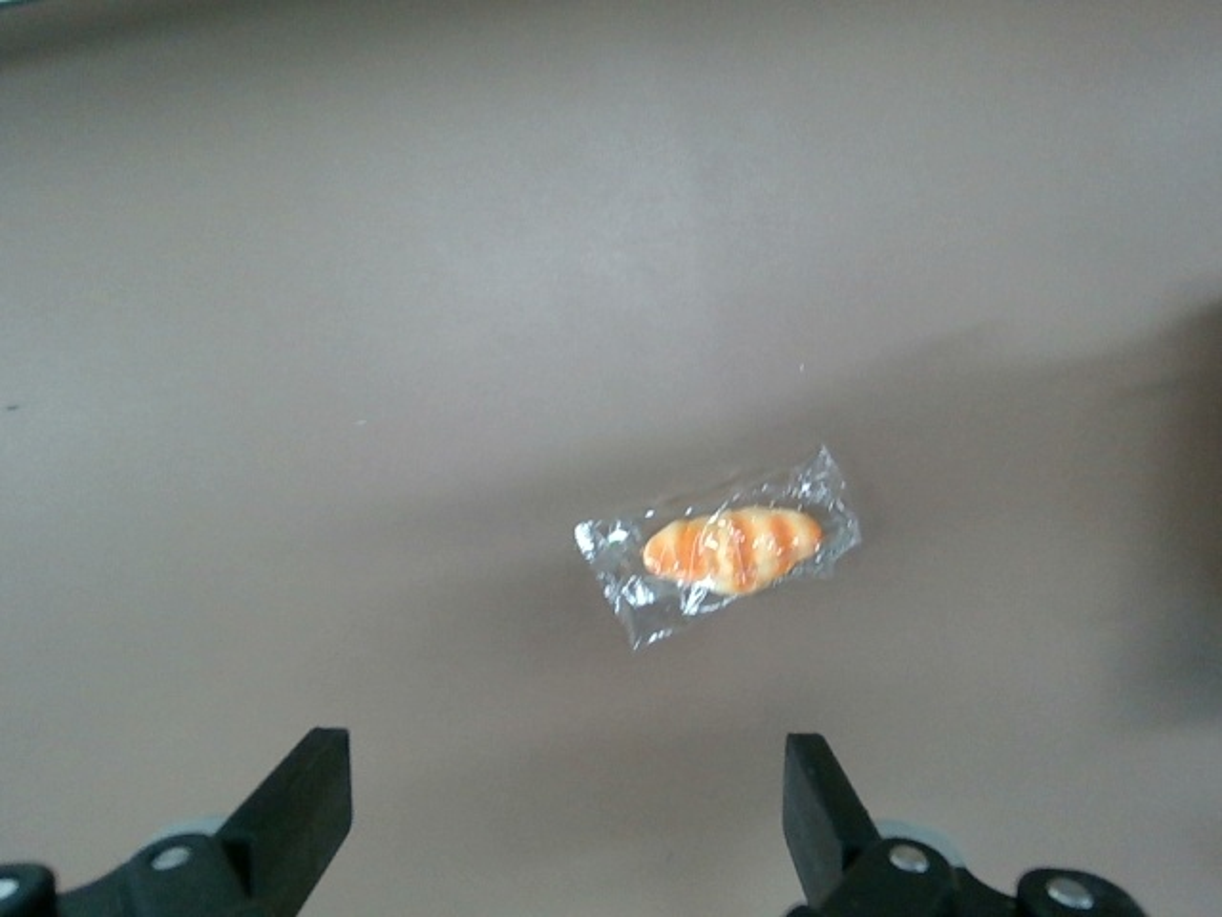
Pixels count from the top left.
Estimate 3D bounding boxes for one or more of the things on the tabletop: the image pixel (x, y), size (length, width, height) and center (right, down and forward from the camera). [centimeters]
- plastic wrapped bread: [667, 566]; [20.7, 10.5, 3.0]; [8.8, 7.1, 56.9] cm

